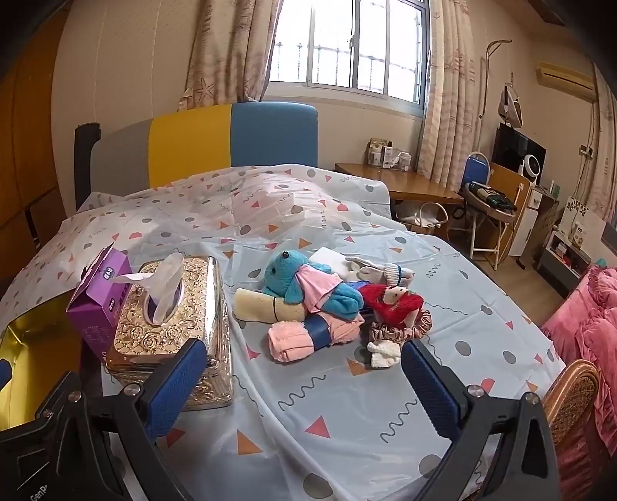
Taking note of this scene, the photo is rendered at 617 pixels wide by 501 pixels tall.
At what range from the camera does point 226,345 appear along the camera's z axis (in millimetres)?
238

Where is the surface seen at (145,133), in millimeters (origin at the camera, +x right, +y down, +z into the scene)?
(-701, -599, 746)

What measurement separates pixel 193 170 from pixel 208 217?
38.3 cm

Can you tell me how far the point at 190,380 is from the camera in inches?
3.52

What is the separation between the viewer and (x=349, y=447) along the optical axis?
0.627 feet

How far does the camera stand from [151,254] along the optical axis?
458 mm

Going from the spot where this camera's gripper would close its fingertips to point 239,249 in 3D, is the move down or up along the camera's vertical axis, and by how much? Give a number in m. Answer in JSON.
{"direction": "up", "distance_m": 0.076}

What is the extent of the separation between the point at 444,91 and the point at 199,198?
1.426 meters

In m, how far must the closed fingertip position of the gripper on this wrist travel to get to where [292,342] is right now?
0.151

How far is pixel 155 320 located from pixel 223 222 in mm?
473

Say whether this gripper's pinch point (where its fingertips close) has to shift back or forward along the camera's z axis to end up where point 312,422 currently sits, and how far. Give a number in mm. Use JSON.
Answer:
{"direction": "forward", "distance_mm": 87}

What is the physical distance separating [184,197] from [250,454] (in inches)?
33.56

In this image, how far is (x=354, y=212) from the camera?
64.5 cm

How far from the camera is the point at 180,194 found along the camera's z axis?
2.646 feet

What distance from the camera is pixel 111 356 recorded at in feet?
0.509

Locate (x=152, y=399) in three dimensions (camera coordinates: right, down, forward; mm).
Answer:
(-51, 44, 59)

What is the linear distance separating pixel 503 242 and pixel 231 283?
202.4cm

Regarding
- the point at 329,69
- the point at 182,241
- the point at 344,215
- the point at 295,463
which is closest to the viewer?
the point at 295,463

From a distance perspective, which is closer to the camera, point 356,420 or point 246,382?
point 356,420

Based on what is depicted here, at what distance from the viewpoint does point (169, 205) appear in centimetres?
69.8

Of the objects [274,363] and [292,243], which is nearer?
[274,363]

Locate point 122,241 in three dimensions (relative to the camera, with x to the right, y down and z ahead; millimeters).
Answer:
(-471, -72, 480)

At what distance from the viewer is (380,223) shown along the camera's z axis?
0.663 m

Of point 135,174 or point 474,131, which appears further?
point 474,131

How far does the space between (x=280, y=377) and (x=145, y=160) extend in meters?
1.039

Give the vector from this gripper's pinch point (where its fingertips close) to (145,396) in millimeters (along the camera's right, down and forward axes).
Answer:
(-55, 8, -70)

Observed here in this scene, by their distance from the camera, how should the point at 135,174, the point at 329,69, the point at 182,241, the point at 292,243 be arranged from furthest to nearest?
the point at 329,69
the point at 135,174
the point at 182,241
the point at 292,243
